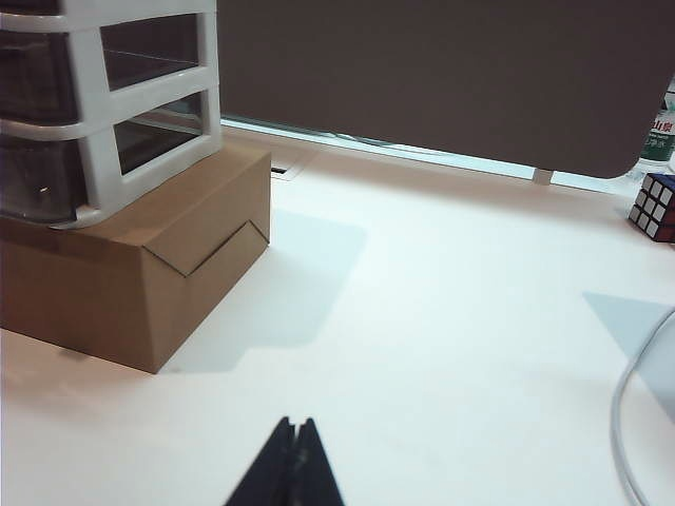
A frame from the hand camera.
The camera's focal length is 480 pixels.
How far in front of the end effector tip, along its axis, is the drawer at (100, 158) (millimetres)? -> around 178 mm
Sideways move to line up with the drawer at (100, 158), please. In millimetres, please. -> left by 123 mm
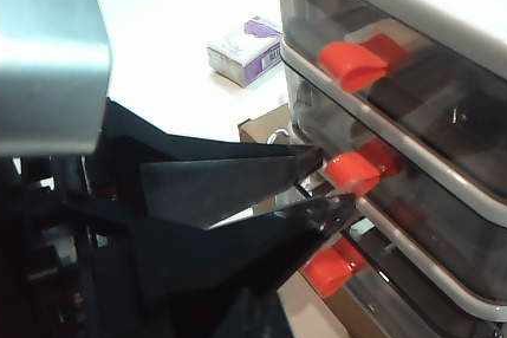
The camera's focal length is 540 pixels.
How far in front of the end effector tip, along its axis, is the red handle (millimetres)? -> around 95 mm
Sideways move to line up with the red handle, please. In millimetres, please. -> right by 23 mm
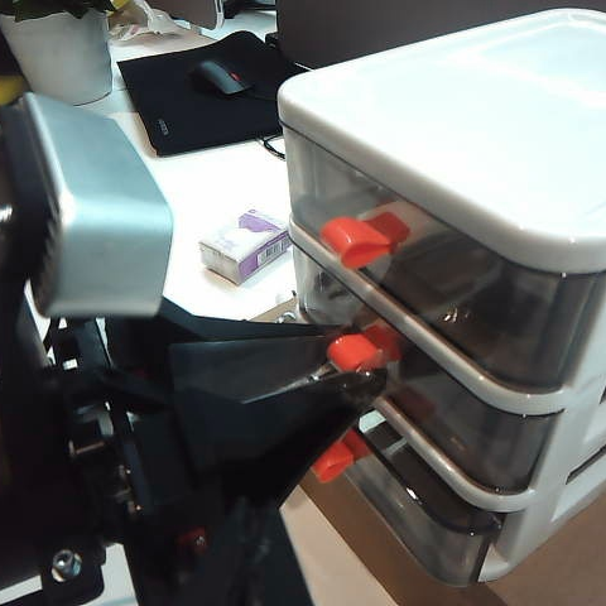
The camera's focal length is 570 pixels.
How far in front of the end effector tip, along its axis, is the drawer at (495, 152) (millimetres)? -> around 102 mm
Sideways move to line up with the drawer at (495, 152), please. In millimetres, please. -> right by 59 mm
